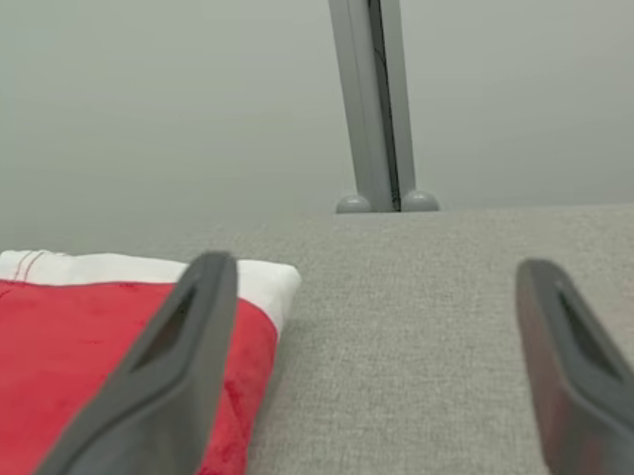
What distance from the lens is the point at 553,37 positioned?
64.7 centimetres

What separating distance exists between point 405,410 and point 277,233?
199 mm

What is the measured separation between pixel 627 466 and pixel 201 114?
724 mm

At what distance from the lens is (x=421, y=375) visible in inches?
11.61

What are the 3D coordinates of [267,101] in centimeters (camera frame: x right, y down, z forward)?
(-4.9, -14.1, 73.8)

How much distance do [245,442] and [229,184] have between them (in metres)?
0.56

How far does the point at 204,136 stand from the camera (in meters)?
0.77

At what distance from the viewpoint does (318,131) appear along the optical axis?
2.432 feet

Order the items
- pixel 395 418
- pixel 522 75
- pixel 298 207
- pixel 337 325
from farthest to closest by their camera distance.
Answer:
pixel 298 207, pixel 522 75, pixel 337 325, pixel 395 418

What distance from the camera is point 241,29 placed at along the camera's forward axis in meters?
0.71

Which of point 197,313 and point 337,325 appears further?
point 337,325

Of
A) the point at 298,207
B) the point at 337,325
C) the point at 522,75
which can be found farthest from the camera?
the point at 298,207

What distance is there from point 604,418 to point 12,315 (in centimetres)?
28.0

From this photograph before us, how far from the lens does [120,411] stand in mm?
80

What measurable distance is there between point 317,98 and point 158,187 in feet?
0.71

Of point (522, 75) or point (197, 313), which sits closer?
point (197, 313)

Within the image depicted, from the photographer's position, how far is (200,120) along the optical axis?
76.6cm

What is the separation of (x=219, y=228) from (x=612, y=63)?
1.331 feet

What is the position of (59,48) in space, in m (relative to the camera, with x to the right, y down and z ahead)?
(-0.264, -0.197, 0.766)

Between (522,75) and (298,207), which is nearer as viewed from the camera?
(522,75)

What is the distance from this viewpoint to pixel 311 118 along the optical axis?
2.417ft

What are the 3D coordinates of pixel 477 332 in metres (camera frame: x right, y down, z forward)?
(0.072, 0.042, 0.315)

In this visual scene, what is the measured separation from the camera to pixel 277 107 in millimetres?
739
